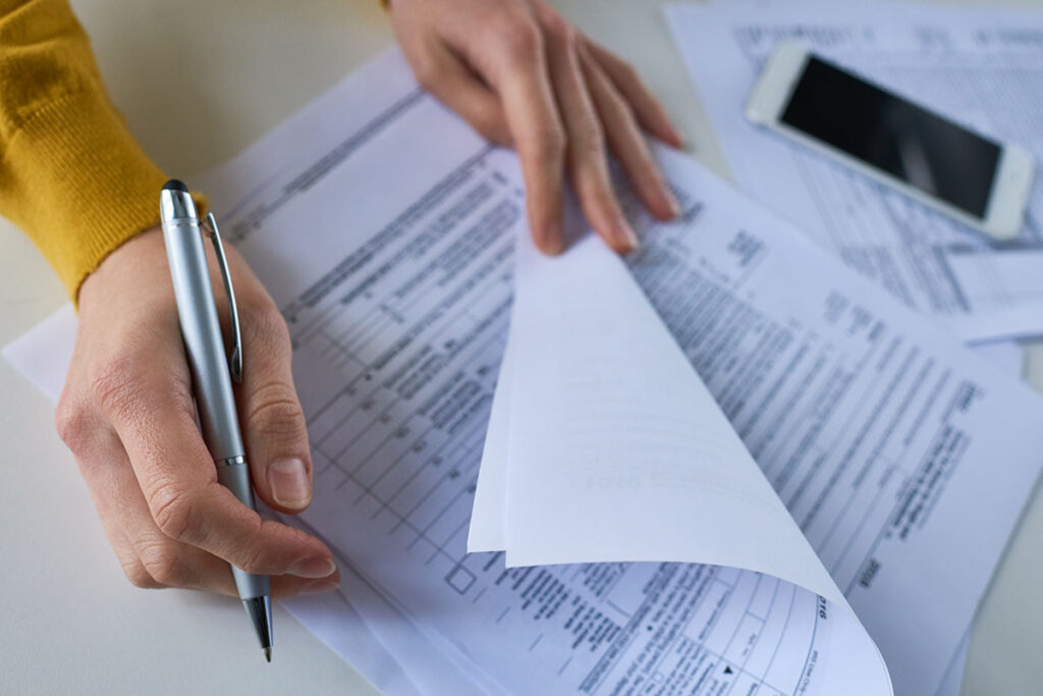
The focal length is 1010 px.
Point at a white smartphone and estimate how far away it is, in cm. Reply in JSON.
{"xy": [894, 141], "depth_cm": 40.9}
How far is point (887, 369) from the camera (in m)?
0.341
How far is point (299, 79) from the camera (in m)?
0.369
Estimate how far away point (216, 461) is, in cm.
25.3
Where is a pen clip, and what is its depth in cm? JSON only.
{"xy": [230, 297], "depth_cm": 26.7}
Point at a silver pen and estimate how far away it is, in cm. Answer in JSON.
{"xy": [214, 367], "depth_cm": 25.8}
